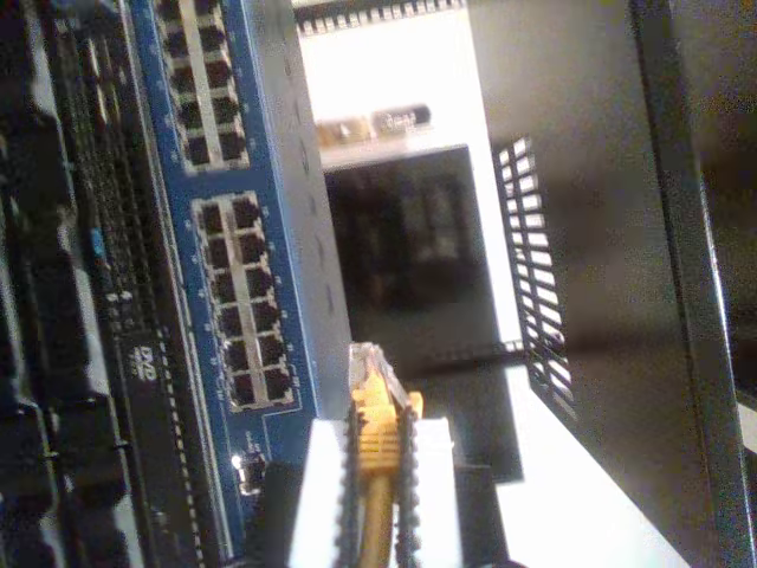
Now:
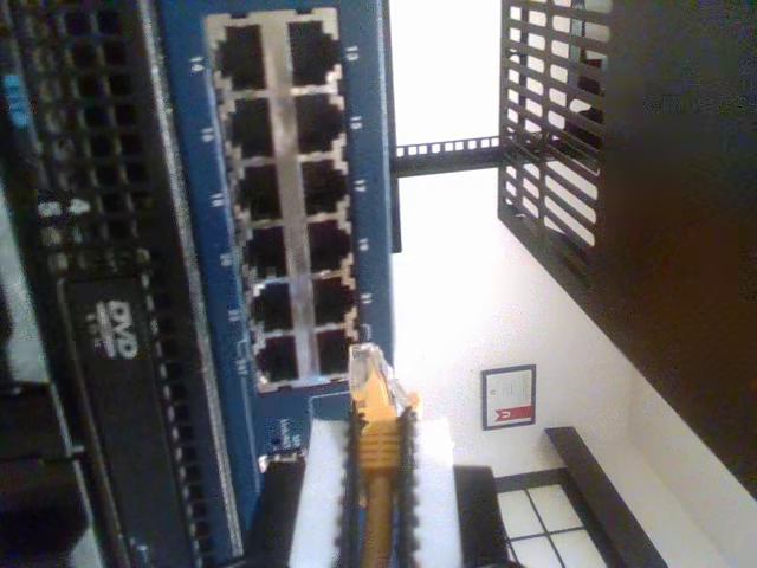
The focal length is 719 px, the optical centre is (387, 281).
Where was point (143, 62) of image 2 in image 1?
[158, 221]
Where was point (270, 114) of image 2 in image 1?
[226, 244]
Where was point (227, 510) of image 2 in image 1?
[211, 489]
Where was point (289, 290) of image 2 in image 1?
[244, 344]
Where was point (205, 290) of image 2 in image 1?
[196, 345]
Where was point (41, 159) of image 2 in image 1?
[109, 270]
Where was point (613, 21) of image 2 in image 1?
[544, 208]
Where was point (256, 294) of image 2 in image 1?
[225, 347]
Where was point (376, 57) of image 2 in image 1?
[279, 210]
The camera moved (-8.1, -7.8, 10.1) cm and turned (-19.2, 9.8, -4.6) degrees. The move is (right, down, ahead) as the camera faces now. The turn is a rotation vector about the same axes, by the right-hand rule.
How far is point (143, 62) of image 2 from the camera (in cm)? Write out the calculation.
In image 1: (158, 221)
Lens distortion: small
With the camera's turn undone = (158, 221) rotated by (19.2, -9.8, 4.6) degrees = (-2, -83)
Parallax in x = -2 - 143 = -145 px
Pixels from centre = -2 - 387 = -389 px
Depth = (focal length * move right - pixels from centre * move ahead) / parallax = (719 * (-8.1) - (-389) * 10.1) / (-145) = (-5823.9 - (-3928.9)) / (-145) = -1895 / (-145) = 13.1 cm
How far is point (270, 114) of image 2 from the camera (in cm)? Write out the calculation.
In image 1: (226, 244)
Lens distortion: small
With the camera's turn undone = (226, 244) rotated by (19.2, -9.8, 4.6) degrees = (84, -43)
Parallax in x = 84 - 270 = -186 px
Pixels from centre = 84 - 387 = -303 px
Depth = (focal length * move right - pixels from centre * move ahead) / parallax = (719 * (-8.1) - (-303) * 10.1) / (-186) = (-5823.9 - (-3060.3)) / (-186) = -2763.6 / (-186) = 14.9 cm
